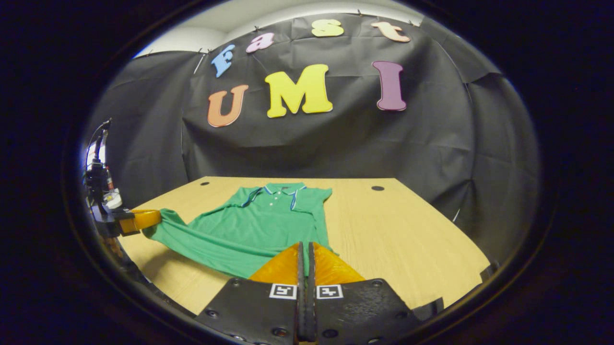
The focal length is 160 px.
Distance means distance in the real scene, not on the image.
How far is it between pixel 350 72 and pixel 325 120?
312 millimetres

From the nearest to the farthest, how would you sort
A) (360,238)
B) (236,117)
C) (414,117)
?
(360,238), (414,117), (236,117)

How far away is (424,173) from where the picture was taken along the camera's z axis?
60.5 centimetres

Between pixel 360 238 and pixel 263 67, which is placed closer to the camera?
pixel 360 238

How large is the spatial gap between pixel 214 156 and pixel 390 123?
3.148 ft

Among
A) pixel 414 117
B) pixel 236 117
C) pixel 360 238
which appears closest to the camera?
pixel 360 238

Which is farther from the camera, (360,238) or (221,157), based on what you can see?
(221,157)

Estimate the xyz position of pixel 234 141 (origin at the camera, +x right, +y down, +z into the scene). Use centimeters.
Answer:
(-39.5, -21.3, 72.6)

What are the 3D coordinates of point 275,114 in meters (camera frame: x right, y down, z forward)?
(-0.160, -0.336, 0.661)

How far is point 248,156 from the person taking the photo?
74.2cm

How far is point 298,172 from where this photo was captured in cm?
72.5

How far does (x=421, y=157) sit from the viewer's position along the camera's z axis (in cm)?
58.9

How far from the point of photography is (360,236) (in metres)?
0.246

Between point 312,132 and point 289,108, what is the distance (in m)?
0.174

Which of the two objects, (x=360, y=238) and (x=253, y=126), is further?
(x=253, y=126)

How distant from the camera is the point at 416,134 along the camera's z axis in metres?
0.571

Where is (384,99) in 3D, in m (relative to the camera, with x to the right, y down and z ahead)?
(0.347, -0.396, 0.553)

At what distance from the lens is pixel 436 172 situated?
23.08 inches

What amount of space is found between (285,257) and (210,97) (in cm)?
100.6

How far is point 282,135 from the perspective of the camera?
0.686 m

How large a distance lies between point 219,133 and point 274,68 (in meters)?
0.497

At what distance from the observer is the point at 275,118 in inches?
26.26

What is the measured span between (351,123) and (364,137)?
9.2 centimetres
